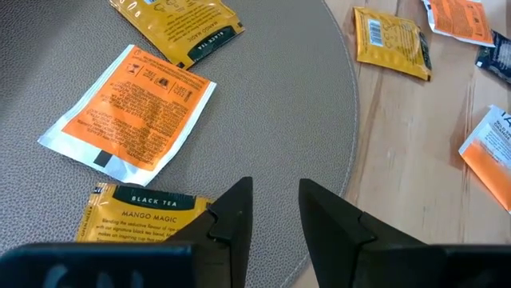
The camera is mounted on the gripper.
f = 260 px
How far past the fingertips, in the pointing direction, is the orange sachet at (132, 112)? Use cm. A rough figure will do. Reply in plain English.

Roughly 4 centimeters ahead of the tips.

Operator check: the yellow sachet at (132, 212) left or right of TCP? Reply in plain English.

Easy: left.

Left or right of the claw is the orange sachet at (132, 112)? Reply in plain English.

It's left for the orange sachet at (132, 112).

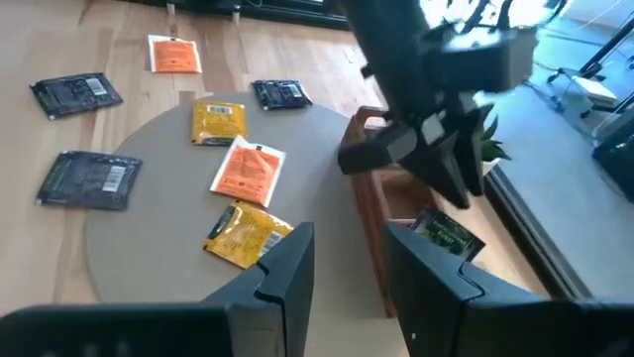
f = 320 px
How far past the fingertips, in the pointing direction, is the dark purple sachet at (448, 235)? Use cm. A rough figure will do. Reply in plain English.

Roughly 14 centimeters ahead of the tips.

Operator check: the dark purple sachet at (448, 235) left or right of TCP? Reply in plain English.

Easy: right.

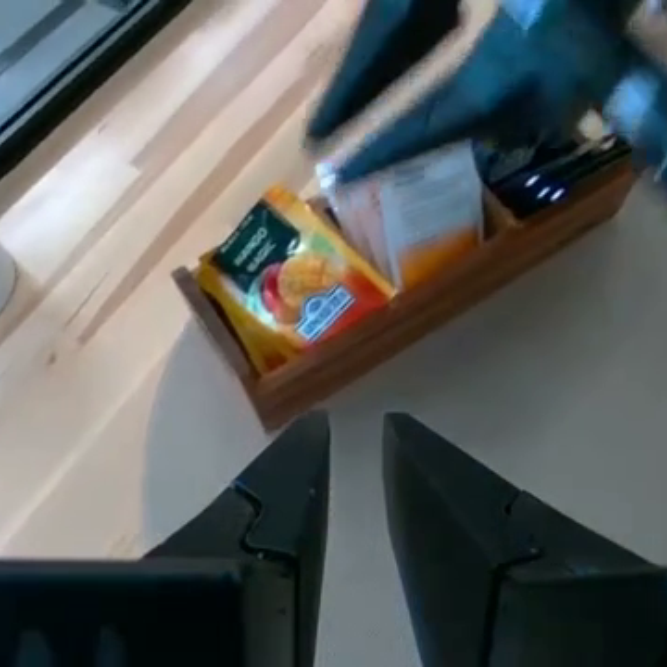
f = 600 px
How far past the fingertips, in the pointing direction, is the tray at (352, 352)? Use cm. A rough figure will do. Reply in plain English.

Roughly 18 centimeters ahead of the tips.

